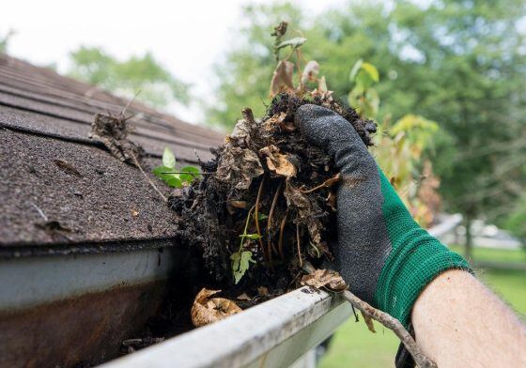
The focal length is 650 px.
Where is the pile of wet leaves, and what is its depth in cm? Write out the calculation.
Location: (264, 202)
Edge pixels: (223, 294), (320, 93)
Size in pixels = √((320 − 223)² + (294 − 93)²) = 223 px
Real size ≈ 17.0 cm
Distance = focal length × real size ÷ size in pixels = 650 × 17.0 ÷ 223 = 49.6 cm
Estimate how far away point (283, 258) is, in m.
0.505
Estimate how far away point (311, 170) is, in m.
0.511
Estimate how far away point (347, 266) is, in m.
0.497
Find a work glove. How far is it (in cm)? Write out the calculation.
Location: (374, 222)
Edge pixels: (316, 106), (408, 324)
Size in pixels = √((408 − 316)² + (324 − 106)²) = 237 px
Real size ≈ 18.0 cm
Distance = focal length × real size ÷ size in pixels = 650 × 18.0 ÷ 237 = 49.4 cm
